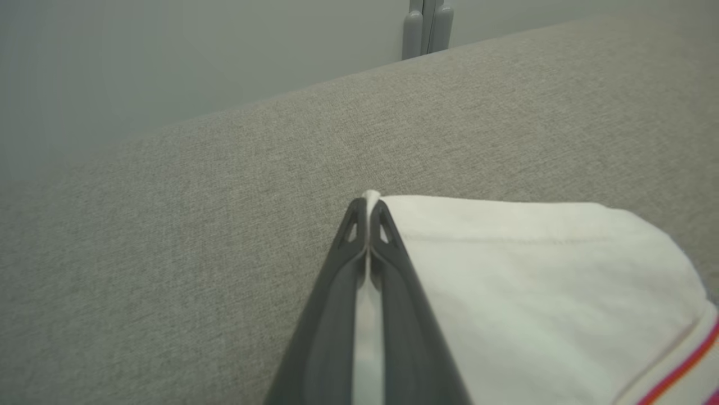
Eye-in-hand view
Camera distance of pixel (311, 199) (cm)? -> Roughly 14.8 cm.
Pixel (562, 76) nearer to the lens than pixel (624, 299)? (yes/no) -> No.
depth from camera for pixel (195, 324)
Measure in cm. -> Roughly 11.7 cm.
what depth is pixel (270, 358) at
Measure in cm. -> Roughly 10.8 cm.
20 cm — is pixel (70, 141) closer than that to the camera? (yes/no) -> No.
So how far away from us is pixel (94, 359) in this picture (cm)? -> Roughly 11.2 cm.
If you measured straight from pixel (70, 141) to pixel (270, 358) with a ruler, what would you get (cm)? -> Roughly 66.4 cm.
